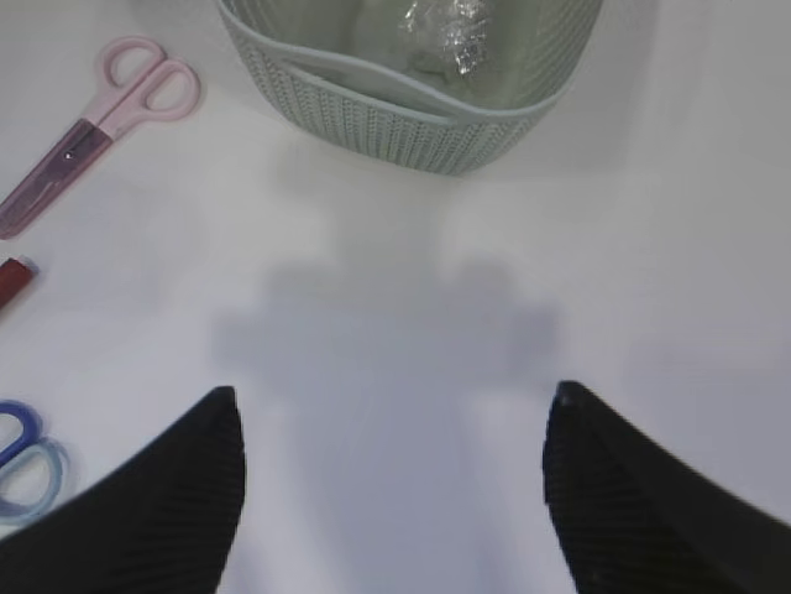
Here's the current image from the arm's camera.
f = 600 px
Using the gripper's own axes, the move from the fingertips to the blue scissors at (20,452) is 6.1 inches left, 4.0 inches down and 4.2 inches forward.
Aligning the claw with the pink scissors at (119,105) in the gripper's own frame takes 5.1 inches left and 0.9 inches up.
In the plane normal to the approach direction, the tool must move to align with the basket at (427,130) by 0.7 inches right and 0.9 inches up.
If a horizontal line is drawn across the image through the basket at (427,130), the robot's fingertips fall below it.
